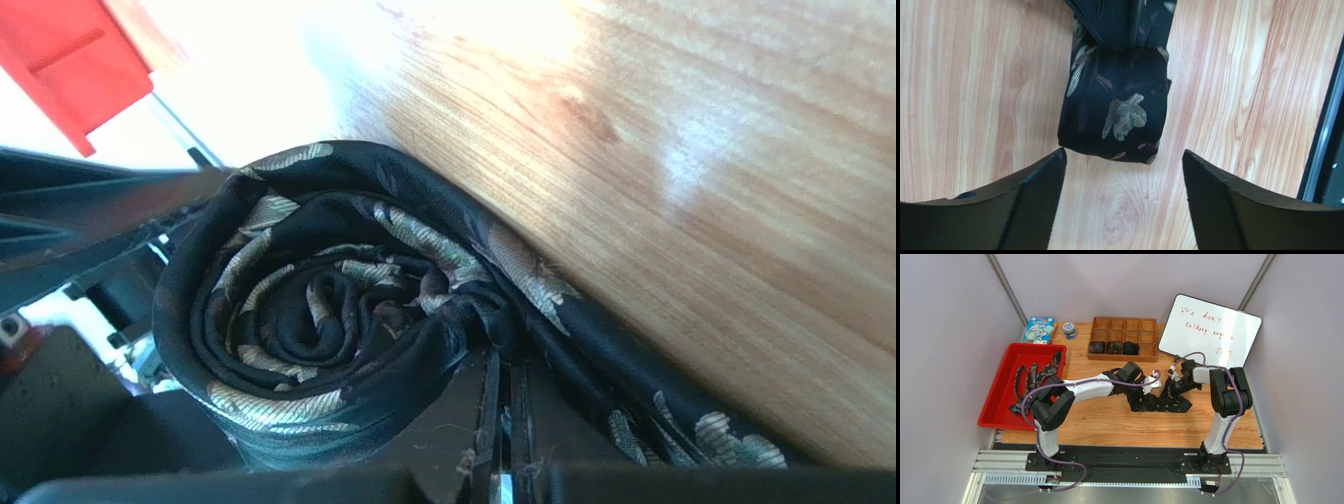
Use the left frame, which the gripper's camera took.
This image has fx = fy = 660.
Query: Can you tell how far the coil @ column 330, row 316 is from the camera in inches? Return JSON.
Result: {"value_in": 5.7}
Query: Could you figure out which of point column 119, row 402 and point column 360, row 75 is farther away? Return JSON.
Result: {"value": "point column 119, row 402"}
Query: From the camera, how far is point column 119, row 208 in inches? Return JSON.
Result: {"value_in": 6.4}
Query: is the camera less than 10 in away from point column 339, row 431
Return JSON.
Result: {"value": true}
Query: Taking point column 698, row 273 as the reference, how far behind it is point column 356, row 311 in depth in inches? Return JSON.
Result: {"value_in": 2.4}
